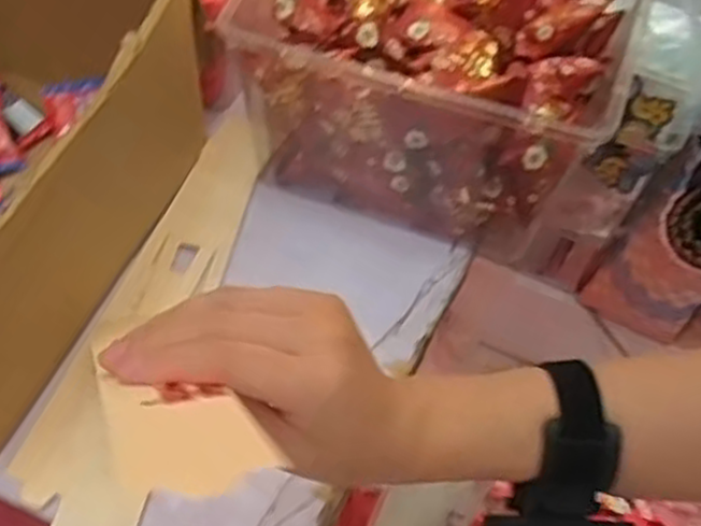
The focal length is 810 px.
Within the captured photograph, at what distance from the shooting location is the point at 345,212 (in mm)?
630

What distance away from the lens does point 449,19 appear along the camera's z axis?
2.168 ft

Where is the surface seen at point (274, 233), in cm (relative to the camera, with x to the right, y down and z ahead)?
(-6.1, -2.1, 64.5)

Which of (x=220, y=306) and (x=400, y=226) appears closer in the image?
(x=220, y=306)

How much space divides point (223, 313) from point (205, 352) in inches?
0.82

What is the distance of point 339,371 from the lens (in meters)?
0.328

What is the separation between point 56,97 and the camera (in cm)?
64.6

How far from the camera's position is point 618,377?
40.6 centimetres

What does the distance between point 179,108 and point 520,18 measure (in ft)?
0.932

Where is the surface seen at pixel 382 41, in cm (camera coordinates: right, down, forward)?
(2.2, -16.7, 64.6)

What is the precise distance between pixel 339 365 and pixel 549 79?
334 millimetres

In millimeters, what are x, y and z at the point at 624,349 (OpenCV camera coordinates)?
(331, 109, 1005)

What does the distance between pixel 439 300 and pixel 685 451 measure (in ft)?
0.733

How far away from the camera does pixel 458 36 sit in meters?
0.640

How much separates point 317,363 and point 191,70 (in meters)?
0.320

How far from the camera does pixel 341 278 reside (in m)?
0.650

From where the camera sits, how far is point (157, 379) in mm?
317

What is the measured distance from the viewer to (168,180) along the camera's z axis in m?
0.556

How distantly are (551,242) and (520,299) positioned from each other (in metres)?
0.100

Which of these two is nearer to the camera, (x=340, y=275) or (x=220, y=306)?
(x=220, y=306)
